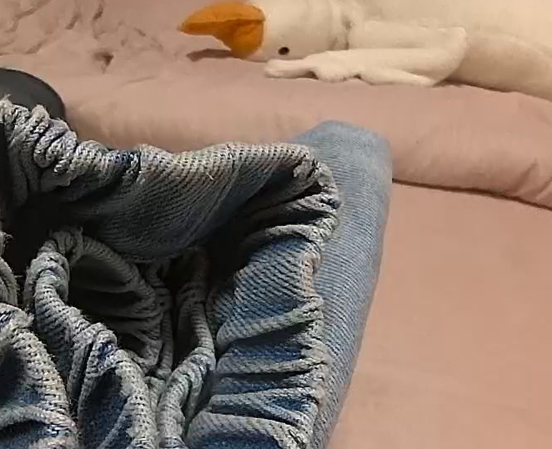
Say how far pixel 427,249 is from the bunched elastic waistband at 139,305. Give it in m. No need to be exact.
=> ~0.38 meters
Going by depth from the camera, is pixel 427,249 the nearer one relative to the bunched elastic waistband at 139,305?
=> no
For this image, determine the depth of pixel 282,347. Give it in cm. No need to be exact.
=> ~9 centimeters
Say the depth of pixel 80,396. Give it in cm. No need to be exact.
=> ~8 centimeters
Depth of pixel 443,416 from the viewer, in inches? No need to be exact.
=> ~11 inches
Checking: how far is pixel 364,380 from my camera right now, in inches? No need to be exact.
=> ~12 inches
